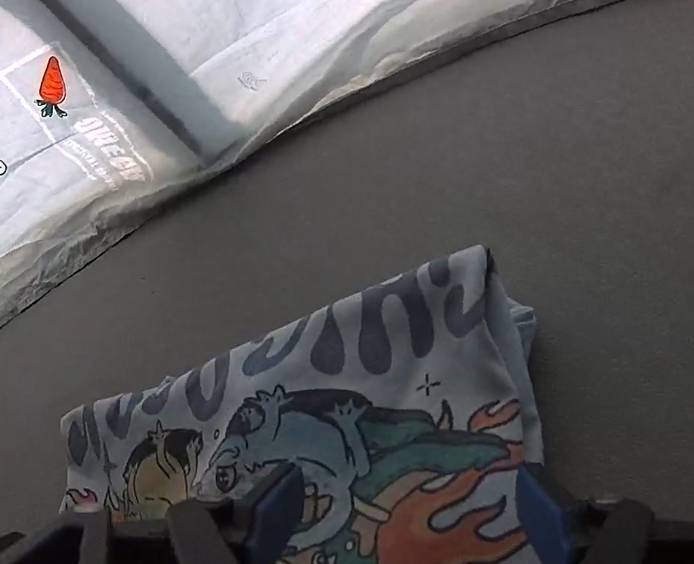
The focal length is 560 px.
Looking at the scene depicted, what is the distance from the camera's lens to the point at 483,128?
13.23 inches

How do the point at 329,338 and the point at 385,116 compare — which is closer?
the point at 329,338

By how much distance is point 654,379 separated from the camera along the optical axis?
194 millimetres

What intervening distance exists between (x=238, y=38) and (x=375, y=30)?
0.105m

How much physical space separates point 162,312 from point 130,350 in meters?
0.042

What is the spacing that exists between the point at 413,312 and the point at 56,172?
480 mm

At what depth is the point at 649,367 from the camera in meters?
0.198

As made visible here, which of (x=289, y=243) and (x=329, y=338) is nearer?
(x=329, y=338)

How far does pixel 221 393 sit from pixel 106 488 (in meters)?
0.113

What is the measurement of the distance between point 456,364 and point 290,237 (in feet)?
0.656

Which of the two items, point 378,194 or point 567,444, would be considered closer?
point 567,444

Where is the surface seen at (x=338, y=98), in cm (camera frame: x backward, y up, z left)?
(-43.7, 14.8, 0.9)

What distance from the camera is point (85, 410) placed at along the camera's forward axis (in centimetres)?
31.4

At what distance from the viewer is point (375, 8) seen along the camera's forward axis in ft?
1.290

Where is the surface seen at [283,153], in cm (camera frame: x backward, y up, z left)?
(-45.5, 10.6, 5.3)

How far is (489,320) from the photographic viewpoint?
207mm

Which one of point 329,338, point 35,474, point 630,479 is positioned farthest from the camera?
point 35,474

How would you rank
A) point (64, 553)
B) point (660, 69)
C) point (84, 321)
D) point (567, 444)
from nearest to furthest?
point (64, 553) < point (567, 444) < point (660, 69) < point (84, 321)

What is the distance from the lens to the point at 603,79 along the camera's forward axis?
0.305 m

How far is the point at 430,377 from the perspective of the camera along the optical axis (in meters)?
0.213

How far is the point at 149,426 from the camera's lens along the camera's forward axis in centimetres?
27.3

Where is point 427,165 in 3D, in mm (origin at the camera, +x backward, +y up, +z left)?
(-344, 73, -49)

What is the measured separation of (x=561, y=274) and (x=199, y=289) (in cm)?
26.7
